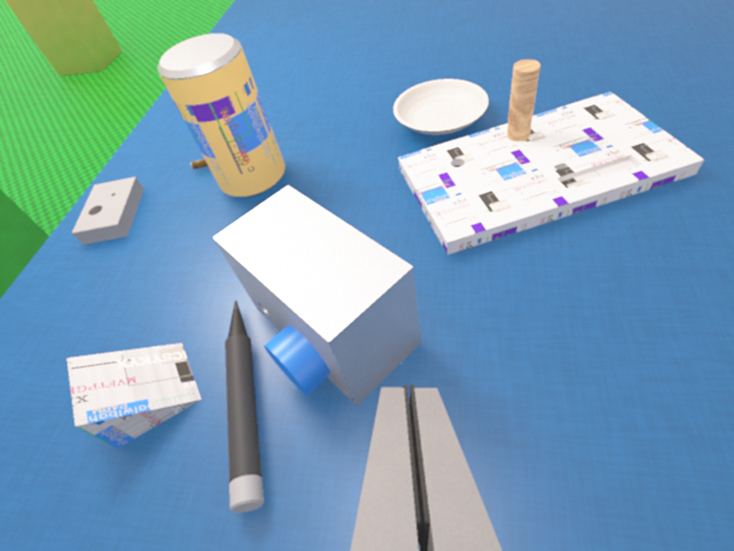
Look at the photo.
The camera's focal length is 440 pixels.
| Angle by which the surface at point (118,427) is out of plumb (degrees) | 0° |
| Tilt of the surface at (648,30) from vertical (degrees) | 90° |
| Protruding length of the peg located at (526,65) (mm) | 61 mm |
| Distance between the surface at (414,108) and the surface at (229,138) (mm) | 195 mm |
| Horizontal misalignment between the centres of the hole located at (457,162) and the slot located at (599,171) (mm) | 109 mm |
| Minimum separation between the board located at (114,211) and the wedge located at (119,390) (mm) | 148 mm |
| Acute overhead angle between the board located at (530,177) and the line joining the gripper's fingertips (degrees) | 16° |
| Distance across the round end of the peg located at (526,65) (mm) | 19 mm |
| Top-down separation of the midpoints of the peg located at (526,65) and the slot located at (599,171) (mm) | 77 mm |
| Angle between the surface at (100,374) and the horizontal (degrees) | 35° |
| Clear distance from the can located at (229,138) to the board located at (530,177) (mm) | 111 mm |
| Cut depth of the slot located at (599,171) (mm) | 5 mm |
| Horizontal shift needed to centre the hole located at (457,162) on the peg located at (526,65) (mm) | 62 mm |
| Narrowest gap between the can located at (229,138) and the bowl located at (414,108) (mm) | 116 mm |
